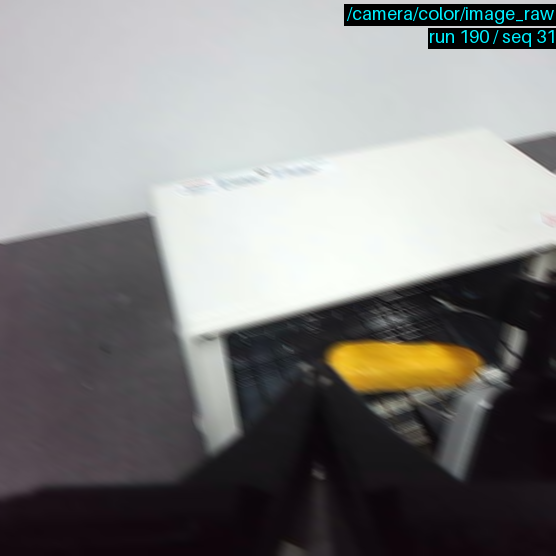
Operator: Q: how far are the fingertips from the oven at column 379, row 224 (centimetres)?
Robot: 32.2 centimeters
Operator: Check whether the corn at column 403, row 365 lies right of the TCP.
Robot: yes
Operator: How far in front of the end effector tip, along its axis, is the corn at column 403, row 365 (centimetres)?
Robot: 26.9 centimeters
